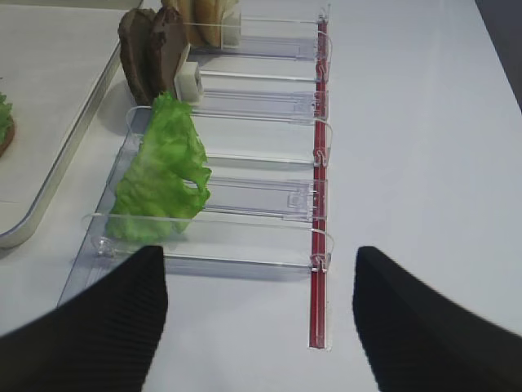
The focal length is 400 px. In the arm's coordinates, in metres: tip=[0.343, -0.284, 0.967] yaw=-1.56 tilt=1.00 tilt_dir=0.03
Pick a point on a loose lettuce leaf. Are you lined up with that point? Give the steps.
Loose lettuce leaf: at (164, 175)
Spot straight below the gripper: (267, 372)
Gap right in the picture ≈ -0.073 m
Gap up in the picture ≈ 0.119 m
Picture right, in the arm's axes = (cos(yaw), sin(yaw)) = (cos(-1.56), sin(-1.56)) = (0.011, -1.000)
Picture up, in the arm's axes = (-sin(yaw), cos(yaw)) = (1.000, 0.011)
Move = gap right * picture right + gap up * picture up = -0.073 * (0.011, -1.000) + 0.119 * (1.000, 0.011) = (0.118, 0.074) m
Goal = tip + move = (0.343, -0.284) + (0.118, 0.074) = (0.461, -0.210) m
Length of the move = sqrt(0.118^2 + 0.074^2) = 0.139 m
Lined up (within 0.02 m)? 0.139 >= 0.02, so no
